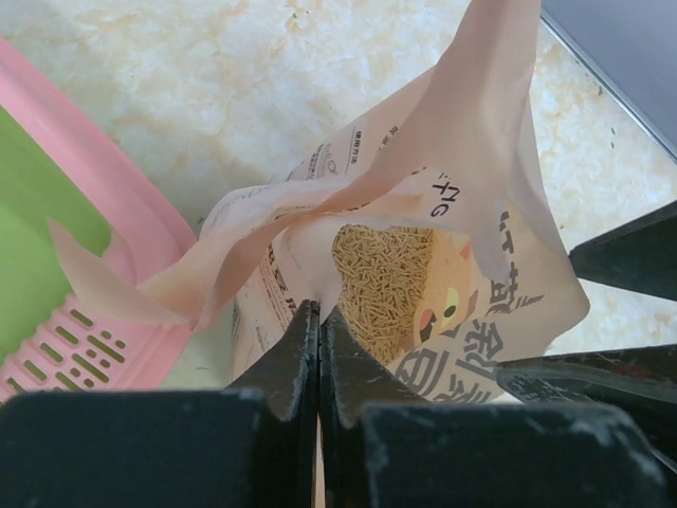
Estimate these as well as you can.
(1) Say which is more distant from the camera: the surface at [498, 49] or the surface at [202, 98].
[A] the surface at [202, 98] [B] the surface at [498, 49]
Solution: A
(2) Say which is more distant from the camera: the surface at [625, 262] or the surface at [296, 22].
[A] the surface at [296, 22] [B] the surface at [625, 262]
Solution: A
(3) Say which is more distant from the camera: the surface at [675, 234] or the surface at [333, 53].
[A] the surface at [333, 53] [B] the surface at [675, 234]
Solution: A
(4) For this image, determine the depth of the surface at [148, 363].
[A] 18 centimetres [B] 26 centimetres
Solution: B
(5) Estimate, in the real 3D scene, the distance from the surface at [498, 49] to the surface at [333, 53].
[A] 9 centimetres [B] 22 centimetres [C] 14 centimetres [D] 33 centimetres
Solution: D
